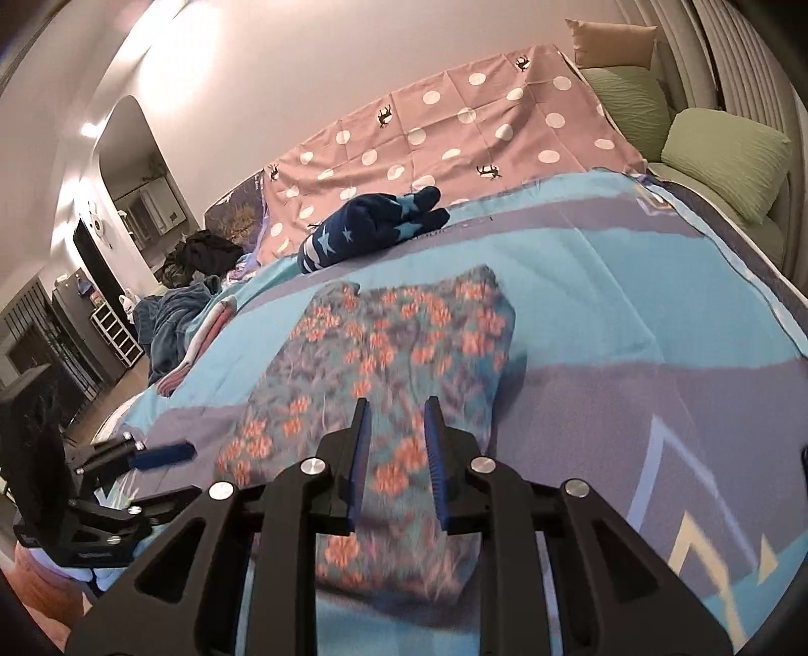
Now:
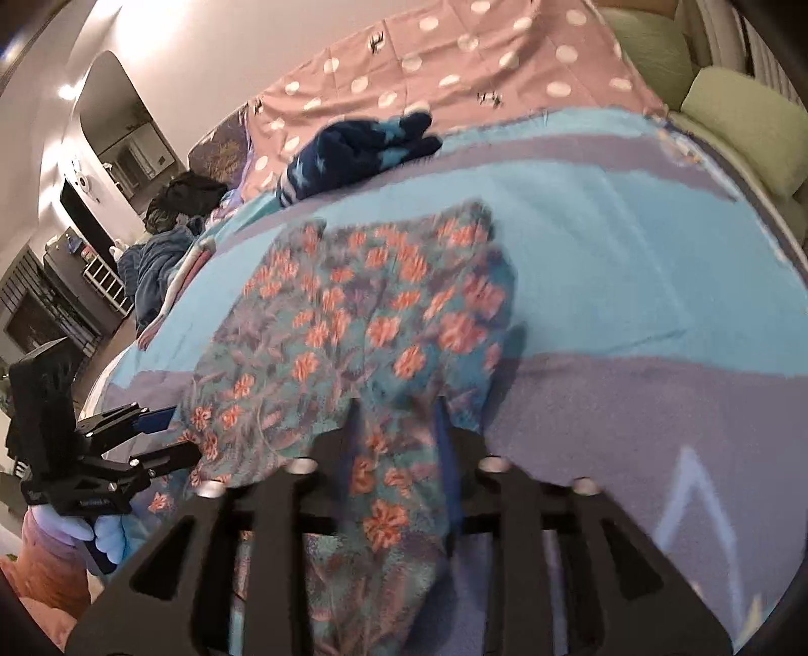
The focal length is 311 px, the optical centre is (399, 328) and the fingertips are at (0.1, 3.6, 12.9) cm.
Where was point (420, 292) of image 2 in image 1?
[447, 330]
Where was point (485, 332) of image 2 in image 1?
[492, 342]
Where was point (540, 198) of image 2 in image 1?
[534, 259]
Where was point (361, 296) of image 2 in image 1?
[402, 336]
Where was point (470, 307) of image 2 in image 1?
[482, 328]
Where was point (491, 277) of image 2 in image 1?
[495, 309]
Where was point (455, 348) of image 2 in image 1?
[473, 353]
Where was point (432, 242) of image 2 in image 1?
[452, 298]
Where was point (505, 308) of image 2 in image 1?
[507, 329]
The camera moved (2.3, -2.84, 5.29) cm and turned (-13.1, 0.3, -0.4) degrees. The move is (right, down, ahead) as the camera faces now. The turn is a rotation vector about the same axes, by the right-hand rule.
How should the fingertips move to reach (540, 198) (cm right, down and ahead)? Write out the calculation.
Match in image 1: (534, 259)
Lens distortion: too large to triangulate
Estimated depth ≈ 21.4 cm
Right of the camera ≈ 11.3 cm
Down from the camera ≈ -10.5 cm
From the fingertips = (right, down, depth) − fingertips = (11.3, -10.5, 21.4) − (0.1, 3.6, 12.9) = (11.2, -14.1, 8.5) cm
If I closed now, would that point be between the fingertips? no
